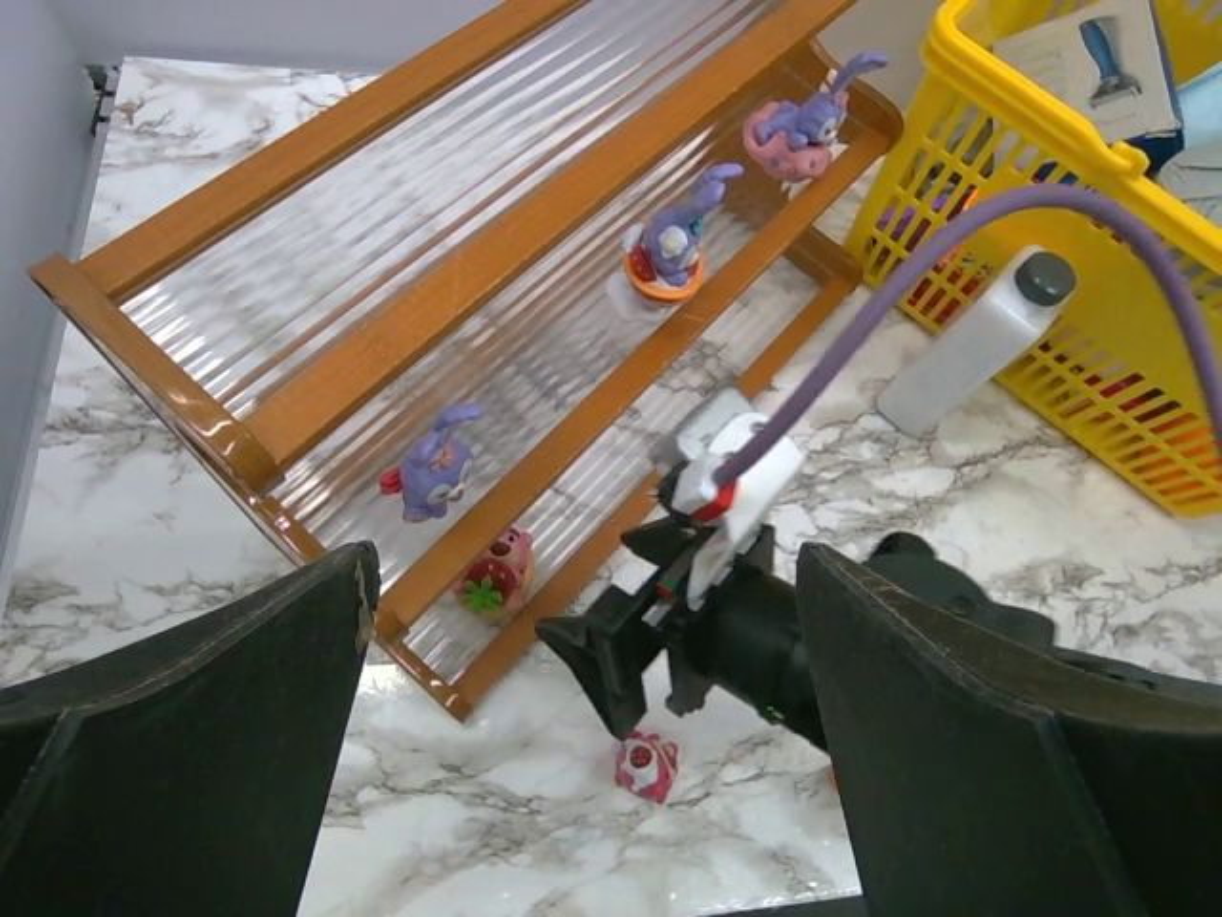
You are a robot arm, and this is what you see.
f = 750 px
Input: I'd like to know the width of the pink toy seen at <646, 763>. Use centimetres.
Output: 4.1 centimetres
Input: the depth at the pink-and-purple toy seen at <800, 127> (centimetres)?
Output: 47.2 centimetres
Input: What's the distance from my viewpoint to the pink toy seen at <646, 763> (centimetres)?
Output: 48.0 centimetres
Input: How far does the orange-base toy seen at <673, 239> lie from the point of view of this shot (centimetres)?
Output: 38.2 centimetres
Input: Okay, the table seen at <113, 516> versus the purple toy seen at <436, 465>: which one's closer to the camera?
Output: the purple toy
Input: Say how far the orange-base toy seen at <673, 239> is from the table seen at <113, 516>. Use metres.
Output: 0.419 metres
